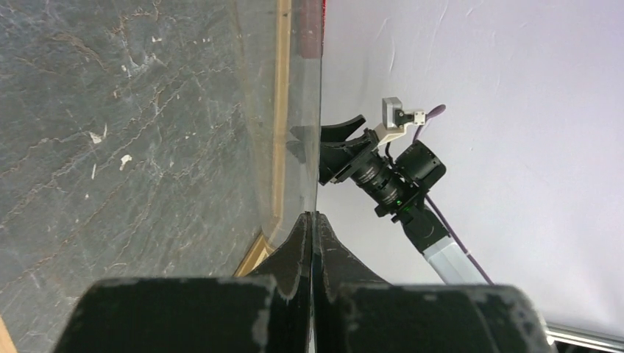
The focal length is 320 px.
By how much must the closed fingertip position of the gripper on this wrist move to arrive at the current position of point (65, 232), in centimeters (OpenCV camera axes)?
(-12.1, 0.9, 0.5)

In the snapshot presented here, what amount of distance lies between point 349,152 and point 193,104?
265 mm

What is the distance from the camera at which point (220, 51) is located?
0.908ft

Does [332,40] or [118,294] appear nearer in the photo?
[118,294]

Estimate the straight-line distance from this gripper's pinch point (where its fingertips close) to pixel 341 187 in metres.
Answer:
0.674

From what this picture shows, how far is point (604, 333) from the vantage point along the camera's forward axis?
2.791 feet

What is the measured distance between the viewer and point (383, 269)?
2.990 feet

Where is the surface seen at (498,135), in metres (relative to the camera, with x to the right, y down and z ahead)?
(0.385, -0.090, 0.672)

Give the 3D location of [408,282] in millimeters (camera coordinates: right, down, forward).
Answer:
(261, 298, 909)

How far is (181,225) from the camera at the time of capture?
10.19 inches

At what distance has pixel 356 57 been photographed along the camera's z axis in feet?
2.140

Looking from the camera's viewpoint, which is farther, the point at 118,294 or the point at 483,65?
the point at 483,65

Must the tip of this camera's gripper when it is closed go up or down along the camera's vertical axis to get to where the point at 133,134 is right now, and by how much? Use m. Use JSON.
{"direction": "up", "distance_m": 0.044}

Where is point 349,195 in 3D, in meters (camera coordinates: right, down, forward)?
(0.084, 0.046, 0.828)

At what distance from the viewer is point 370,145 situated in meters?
0.467

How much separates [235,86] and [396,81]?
0.433 meters

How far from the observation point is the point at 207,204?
0.298 meters

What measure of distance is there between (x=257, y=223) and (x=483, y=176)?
53.7 cm

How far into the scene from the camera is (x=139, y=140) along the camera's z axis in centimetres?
19.6

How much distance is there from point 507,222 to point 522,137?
0.217 meters

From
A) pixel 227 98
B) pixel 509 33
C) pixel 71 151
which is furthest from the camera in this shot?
pixel 509 33

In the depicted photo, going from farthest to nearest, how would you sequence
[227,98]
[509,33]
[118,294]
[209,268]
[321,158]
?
1. [509,33]
2. [321,158]
3. [209,268]
4. [227,98]
5. [118,294]

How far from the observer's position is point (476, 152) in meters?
0.698

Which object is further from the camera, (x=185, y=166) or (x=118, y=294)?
(x=185, y=166)

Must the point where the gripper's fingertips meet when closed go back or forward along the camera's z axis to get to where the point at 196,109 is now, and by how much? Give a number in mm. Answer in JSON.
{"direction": "forward", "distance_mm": 106}

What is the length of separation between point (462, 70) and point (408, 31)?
0.134 m

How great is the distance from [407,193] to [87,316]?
517mm
